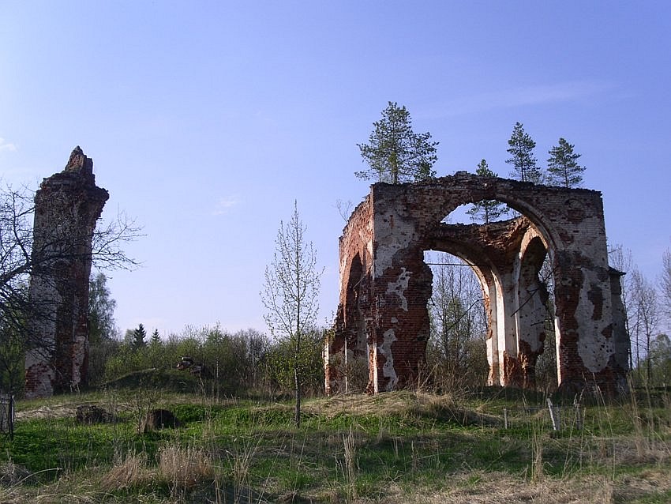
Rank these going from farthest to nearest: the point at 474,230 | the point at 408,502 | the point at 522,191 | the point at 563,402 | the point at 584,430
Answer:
the point at 474,230 → the point at 522,191 → the point at 563,402 → the point at 584,430 → the point at 408,502

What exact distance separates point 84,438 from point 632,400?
27.7 feet

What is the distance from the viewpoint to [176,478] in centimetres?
686

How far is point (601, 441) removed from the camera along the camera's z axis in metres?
8.92

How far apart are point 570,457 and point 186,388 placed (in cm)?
1374

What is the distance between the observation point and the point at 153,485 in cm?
691

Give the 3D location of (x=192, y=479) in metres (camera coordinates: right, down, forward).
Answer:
(-1.56, 2.47, 7.15)

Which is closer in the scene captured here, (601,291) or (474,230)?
(601,291)

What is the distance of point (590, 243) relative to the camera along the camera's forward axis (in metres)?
17.3

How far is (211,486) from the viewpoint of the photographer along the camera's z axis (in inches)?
280

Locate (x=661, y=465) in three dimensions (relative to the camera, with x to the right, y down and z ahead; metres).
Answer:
(3.83, 2.51, 7.74)

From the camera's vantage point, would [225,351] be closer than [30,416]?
No

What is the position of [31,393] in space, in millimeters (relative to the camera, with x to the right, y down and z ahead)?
(-9092, 4233, 19656)

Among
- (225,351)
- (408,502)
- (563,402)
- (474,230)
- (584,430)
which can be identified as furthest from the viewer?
(225,351)

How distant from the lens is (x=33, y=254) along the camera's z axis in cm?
1080

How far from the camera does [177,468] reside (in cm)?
698

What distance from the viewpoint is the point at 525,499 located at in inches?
263

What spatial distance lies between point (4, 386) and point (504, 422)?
64.8 ft

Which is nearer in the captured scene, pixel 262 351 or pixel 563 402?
pixel 563 402

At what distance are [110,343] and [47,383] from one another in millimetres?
17792

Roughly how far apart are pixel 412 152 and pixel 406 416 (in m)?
18.3

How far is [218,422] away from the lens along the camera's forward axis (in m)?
12.9

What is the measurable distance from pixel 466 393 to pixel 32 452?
9060mm
